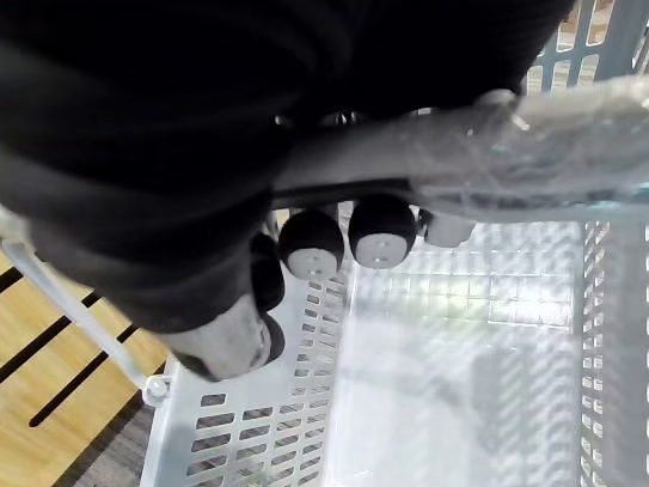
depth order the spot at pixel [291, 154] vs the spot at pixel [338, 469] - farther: The spot at pixel [338, 469]
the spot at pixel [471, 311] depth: 298 millimeters
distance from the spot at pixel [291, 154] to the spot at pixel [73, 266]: 44 millimeters
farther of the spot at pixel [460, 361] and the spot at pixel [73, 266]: The spot at pixel [460, 361]
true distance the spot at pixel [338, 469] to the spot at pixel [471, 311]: 177 millimeters
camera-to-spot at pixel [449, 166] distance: 67 millimeters
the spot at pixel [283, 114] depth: 70 millimeters
